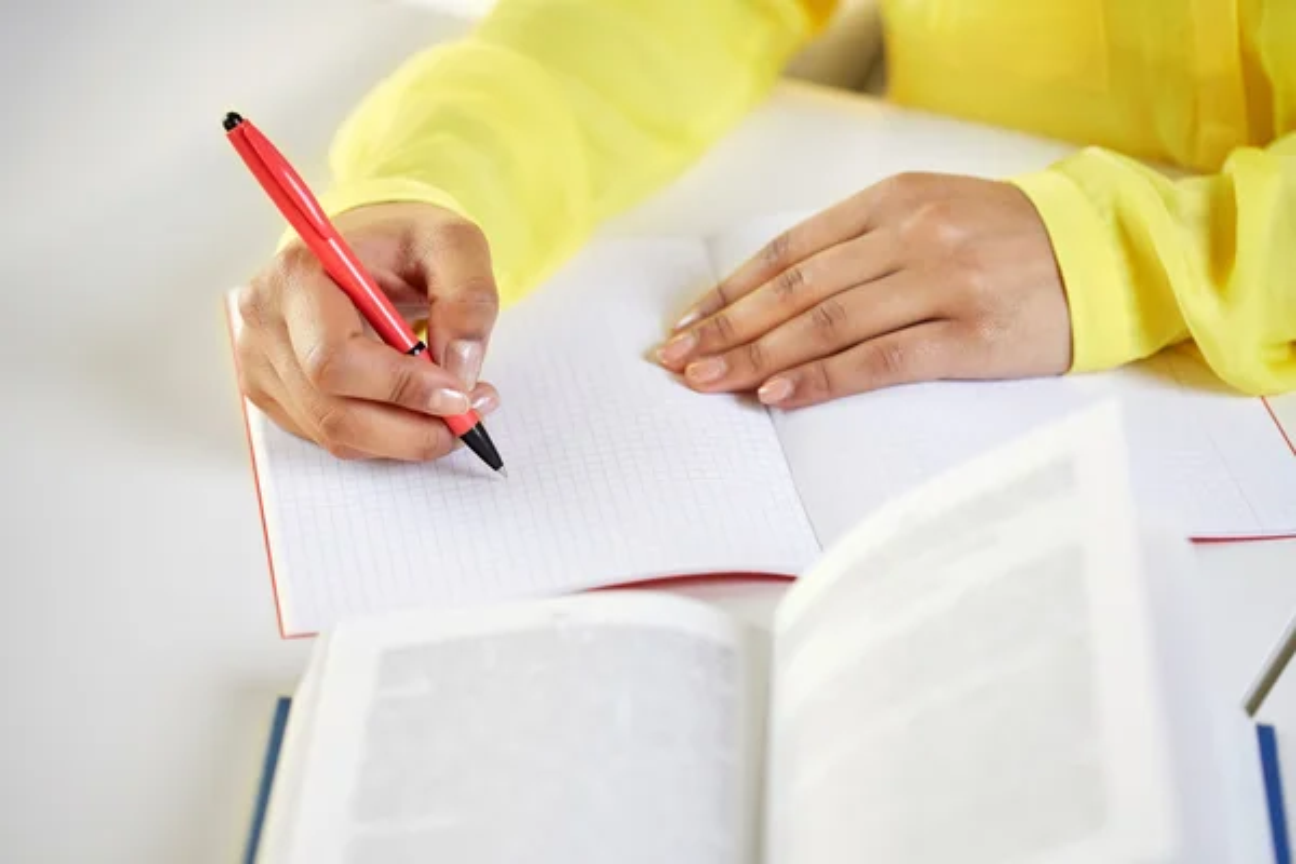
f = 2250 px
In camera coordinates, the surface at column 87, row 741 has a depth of 23 in.
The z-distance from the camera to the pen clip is 25 in.
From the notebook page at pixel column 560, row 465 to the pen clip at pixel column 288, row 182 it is 4 in.
